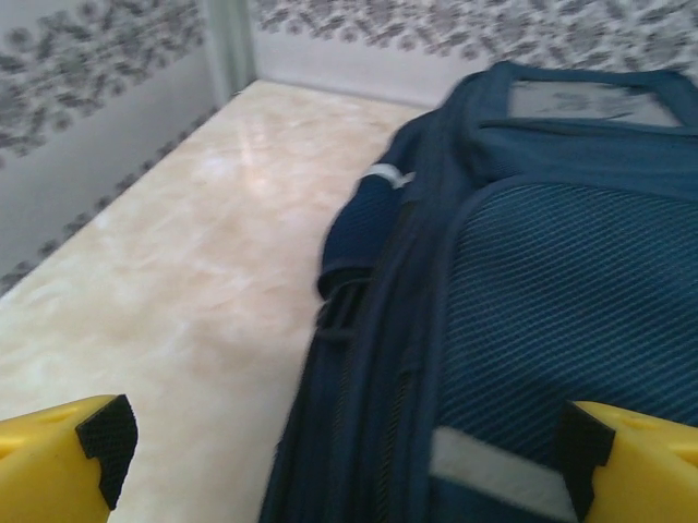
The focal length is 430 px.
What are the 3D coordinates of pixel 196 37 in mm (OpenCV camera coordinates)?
(-139, -219, 408)

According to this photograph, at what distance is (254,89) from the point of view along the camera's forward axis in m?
0.432

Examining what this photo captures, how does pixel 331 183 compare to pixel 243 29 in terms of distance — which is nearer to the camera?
pixel 331 183

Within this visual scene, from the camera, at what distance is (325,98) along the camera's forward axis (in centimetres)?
42.0

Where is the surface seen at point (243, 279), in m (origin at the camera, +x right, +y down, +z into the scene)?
(-0.059, 0.009, 0.260)

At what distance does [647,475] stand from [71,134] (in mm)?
374

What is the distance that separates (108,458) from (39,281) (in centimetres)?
22.3

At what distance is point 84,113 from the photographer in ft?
1.041

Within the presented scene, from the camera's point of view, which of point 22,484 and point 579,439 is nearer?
point 22,484

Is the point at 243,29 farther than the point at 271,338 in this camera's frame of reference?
Yes

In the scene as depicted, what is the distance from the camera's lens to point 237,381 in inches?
8.44

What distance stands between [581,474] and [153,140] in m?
0.411

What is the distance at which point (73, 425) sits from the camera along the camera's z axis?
0.076 metres

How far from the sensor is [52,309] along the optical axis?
24.3cm

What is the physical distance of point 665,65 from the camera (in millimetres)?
346

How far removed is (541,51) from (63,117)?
1.267 feet

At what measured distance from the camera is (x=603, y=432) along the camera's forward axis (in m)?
0.078

